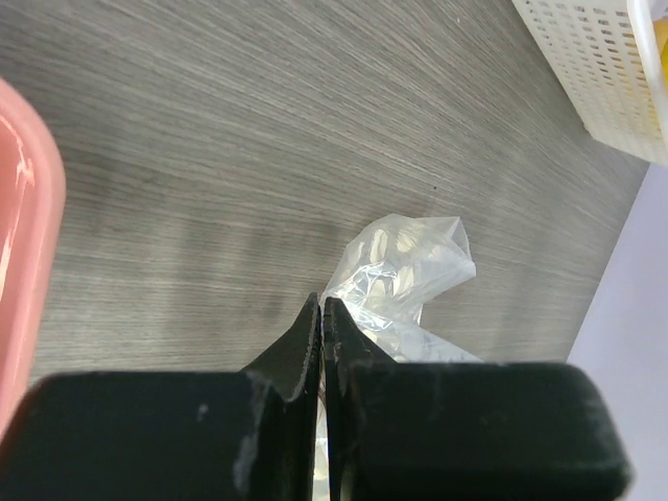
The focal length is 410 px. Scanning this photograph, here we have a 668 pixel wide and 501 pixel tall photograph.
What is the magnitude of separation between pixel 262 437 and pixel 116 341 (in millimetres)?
199

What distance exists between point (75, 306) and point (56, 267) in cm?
2.1

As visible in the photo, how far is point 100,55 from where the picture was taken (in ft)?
0.535

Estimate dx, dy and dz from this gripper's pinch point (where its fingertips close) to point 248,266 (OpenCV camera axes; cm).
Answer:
(-4.7, -1.0, 9.0)

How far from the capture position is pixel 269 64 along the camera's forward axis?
0.209m

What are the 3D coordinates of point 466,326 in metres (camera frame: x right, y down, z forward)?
(0.139, 0.078, 0.434)

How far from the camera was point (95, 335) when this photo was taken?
0.196m

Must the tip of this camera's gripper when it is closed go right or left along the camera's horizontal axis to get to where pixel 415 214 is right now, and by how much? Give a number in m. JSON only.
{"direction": "right", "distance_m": 0.067}

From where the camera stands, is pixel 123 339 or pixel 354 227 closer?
pixel 123 339

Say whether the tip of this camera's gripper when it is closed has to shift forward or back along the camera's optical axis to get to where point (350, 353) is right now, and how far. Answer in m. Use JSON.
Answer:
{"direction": "back", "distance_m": 0.058}

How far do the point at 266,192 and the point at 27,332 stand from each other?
0.479 ft

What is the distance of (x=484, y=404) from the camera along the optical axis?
32 millimetres

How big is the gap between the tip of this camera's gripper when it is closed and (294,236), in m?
0.110

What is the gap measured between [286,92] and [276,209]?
0.064 meters

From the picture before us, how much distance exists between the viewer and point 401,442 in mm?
30

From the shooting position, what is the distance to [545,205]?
18.36 inches

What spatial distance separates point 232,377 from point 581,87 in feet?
1.421

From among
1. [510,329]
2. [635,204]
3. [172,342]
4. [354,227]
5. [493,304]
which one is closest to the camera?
[172,342]

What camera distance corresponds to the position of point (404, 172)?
29.8 centimetres

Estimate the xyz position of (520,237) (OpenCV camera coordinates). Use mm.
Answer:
(204, -17, 450)

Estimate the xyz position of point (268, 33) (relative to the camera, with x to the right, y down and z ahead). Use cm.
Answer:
(-3.3, -10.9, 20.3)

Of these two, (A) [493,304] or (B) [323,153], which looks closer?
(B) [323,153]

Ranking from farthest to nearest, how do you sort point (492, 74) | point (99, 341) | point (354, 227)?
point (492, 74) > point (354, 227) > point (99, 341)

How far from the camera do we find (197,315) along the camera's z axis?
22.8 cm

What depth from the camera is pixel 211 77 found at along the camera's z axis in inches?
7.60

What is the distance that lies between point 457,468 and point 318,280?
0.249 m

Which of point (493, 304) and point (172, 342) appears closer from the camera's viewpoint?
point (172, 342)
